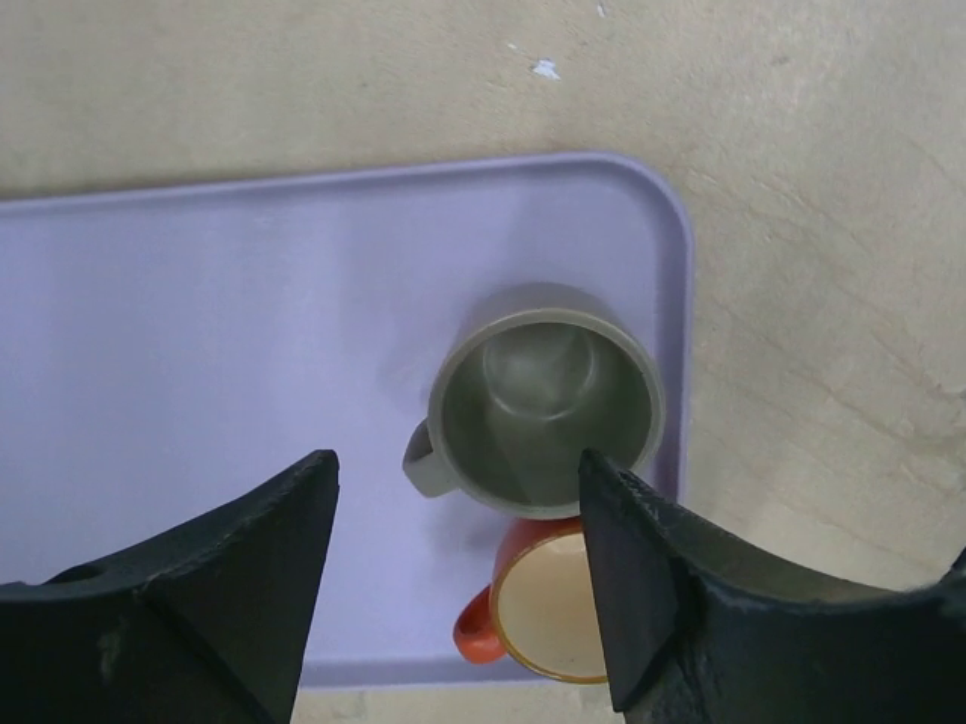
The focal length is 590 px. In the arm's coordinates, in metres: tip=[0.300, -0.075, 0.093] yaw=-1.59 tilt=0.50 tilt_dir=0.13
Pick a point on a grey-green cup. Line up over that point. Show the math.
Grey-green cup: at (545, 380)
Going straight down, the gripper lands at: (477, 388)
Gap right in the image: about 0.023 m
Gap up in the image: about -0.003 m
Image right, in the arm's axes = (cos(yaw), sin(yaw)) = (cos(-1.59), sin(-1.59)) = (-0.019, -1.000)
Image up, in the arm's axes = (-sin(yaw), cos(yaw)) = (1.000, -0.019)
Move = gap right * image right + gap up * image up = 0.023 * (-0.019, -1.000) + (-0.003) * (1.000, -0.019) = (-0.003, -0.023) m
Target = tip + move = (0.300, -0.075) + (-0.003, -0.023) = (0.297, -0.098) m
Distance to move = sqrt((-0.003)^2 + (-0.023)^2) = 0.023 m
Already lined up (within 0.02 m)? 0.023 >= 0.02, so no
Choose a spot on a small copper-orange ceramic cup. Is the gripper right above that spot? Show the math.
Small copper-orange ceramic cup: at (535, 614)
Going straight down, the gripper lands at: (477, 388)
Gap right in the image: about 0.021 m
Gap up in the image: about -0.069 m
Image right, in the arm's axes = (cos(yaw), sin(yaw)) = (cos(-1.59), sin(-1.59)) = (-0.019, -1.000)
Image up, in the arm's axes = (-sin(yaw), cos(yaw)) = (1.000, -0.019)
Move = gap right * image right + gap up * image up = 0.021 * (-0.019, -1.000) + (-0.069) * (1.000, -0.019) = (-0.069, -0.020) m
Target = tip + move = (0.300, -0.075) + (-0.069, -0.020) = (0.231, -0.095) m
Distance to move = sqrt((-0.069)^2 + (-0.020)^2) = 0.072 m
Lined up (within 0.02 m)? 0.072 >= 0.02, so no
